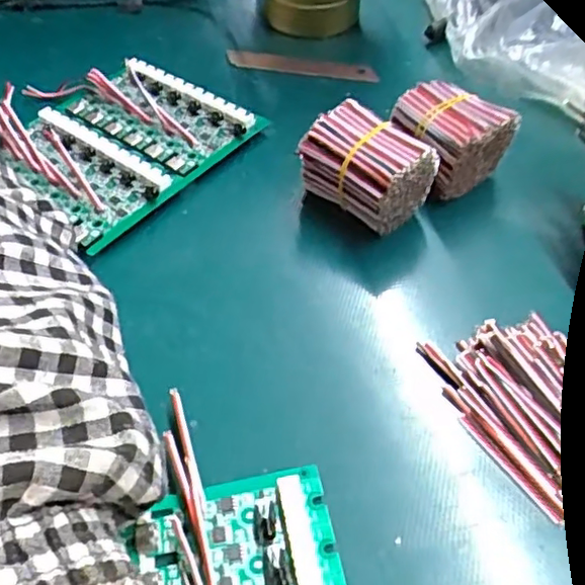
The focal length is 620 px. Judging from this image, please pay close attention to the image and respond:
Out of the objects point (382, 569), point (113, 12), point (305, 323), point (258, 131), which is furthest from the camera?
point (113, 12)

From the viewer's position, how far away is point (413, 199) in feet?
0.935

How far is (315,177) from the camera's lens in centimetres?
29.1

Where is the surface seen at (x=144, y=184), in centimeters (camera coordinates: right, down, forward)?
(-7.3, -5.3, 30.4)

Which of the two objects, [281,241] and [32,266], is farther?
[281,241]

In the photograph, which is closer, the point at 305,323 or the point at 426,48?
the point at 305,323

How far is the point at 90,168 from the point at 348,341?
16.2 cm

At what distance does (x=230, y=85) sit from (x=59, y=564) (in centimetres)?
31.6

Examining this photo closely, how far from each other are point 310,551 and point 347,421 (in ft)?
0.167

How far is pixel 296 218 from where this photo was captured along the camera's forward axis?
0.304 m

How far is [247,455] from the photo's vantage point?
0.225 metres

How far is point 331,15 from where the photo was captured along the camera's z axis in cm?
39.0

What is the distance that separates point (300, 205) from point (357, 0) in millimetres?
172

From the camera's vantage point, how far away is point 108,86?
35.2 cm

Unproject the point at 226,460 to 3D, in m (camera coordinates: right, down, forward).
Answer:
(-0.024, 0.060, 0.224)

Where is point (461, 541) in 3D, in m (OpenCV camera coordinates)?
(0.055, 0.082, 0.204)

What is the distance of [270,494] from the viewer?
8.35 inches

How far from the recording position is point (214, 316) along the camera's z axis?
0.271 meters

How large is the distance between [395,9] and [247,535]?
36.6 centimetres

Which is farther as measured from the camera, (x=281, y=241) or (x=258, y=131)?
(x=258, y=131)

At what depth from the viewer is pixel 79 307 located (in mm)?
212

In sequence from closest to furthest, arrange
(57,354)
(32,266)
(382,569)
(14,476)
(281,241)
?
(14,476) < (57,354) < (382,569) < (32,266) < (281,241)

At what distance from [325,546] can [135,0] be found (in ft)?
1.297
